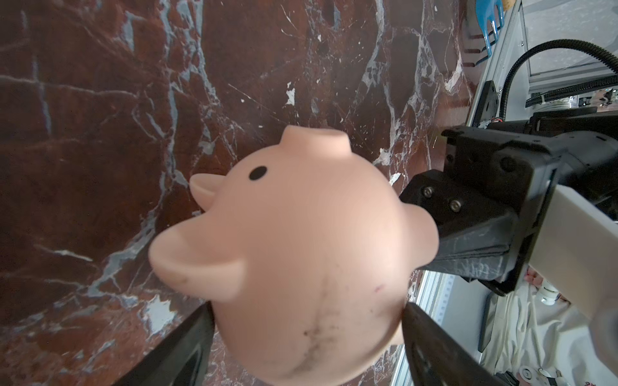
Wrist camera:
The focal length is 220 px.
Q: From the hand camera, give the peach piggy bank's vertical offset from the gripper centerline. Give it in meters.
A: Up 0.041 meters
